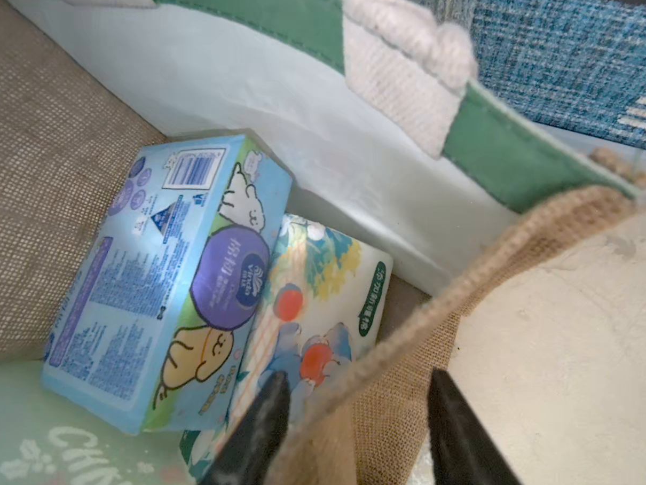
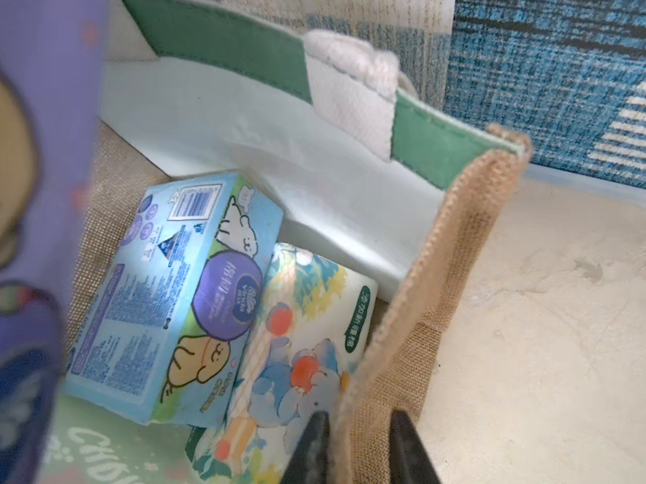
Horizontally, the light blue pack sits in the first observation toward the left.
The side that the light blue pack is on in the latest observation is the left.
